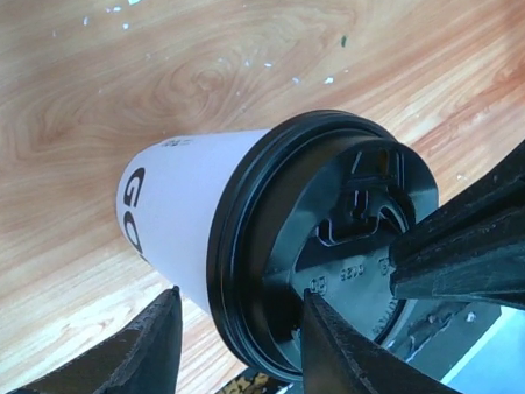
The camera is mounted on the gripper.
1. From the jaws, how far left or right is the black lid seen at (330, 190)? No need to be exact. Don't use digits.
twenty-five millimetres right
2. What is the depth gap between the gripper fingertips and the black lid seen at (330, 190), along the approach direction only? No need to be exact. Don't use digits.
twenty-one millimetres
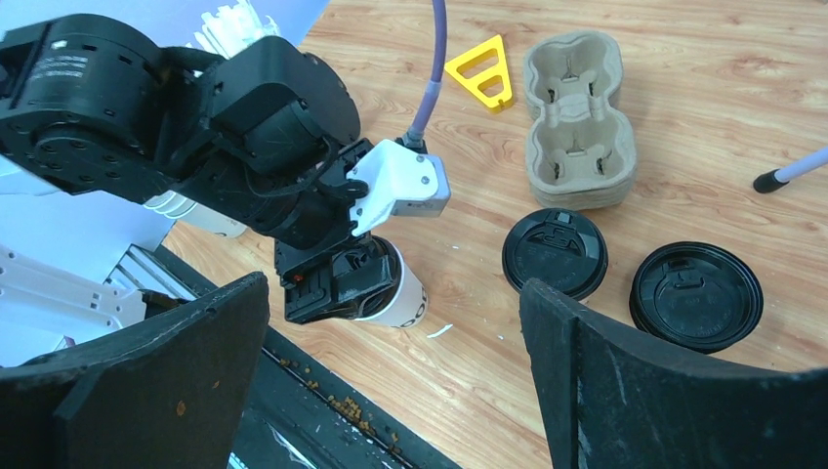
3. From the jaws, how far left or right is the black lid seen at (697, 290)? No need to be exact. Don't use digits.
two hundred fifty-two millimetres right
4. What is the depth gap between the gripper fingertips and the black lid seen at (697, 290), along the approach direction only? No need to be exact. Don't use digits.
one hundred eight millimetres
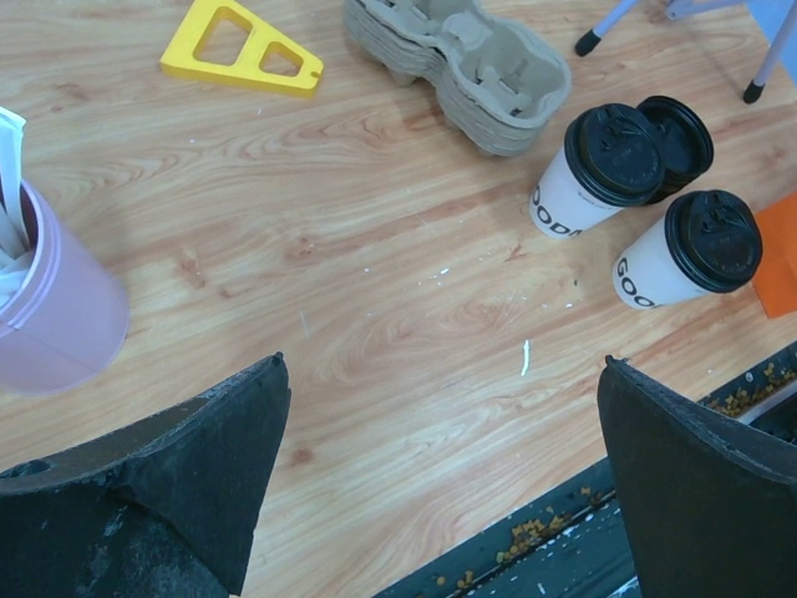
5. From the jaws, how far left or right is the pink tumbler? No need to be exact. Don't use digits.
two hundred twenty-three millimetres left
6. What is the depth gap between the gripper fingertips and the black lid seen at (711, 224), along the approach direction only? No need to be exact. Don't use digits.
two hundred forty-five millimetres
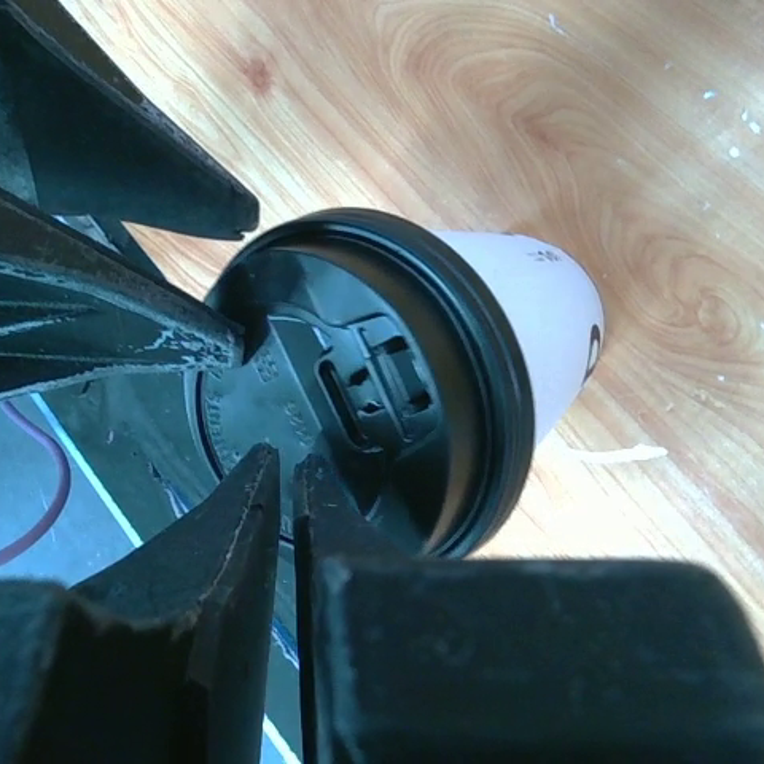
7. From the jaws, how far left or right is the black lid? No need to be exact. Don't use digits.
nineteen millimetres right
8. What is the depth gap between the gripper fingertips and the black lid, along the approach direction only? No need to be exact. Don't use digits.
five millimetres
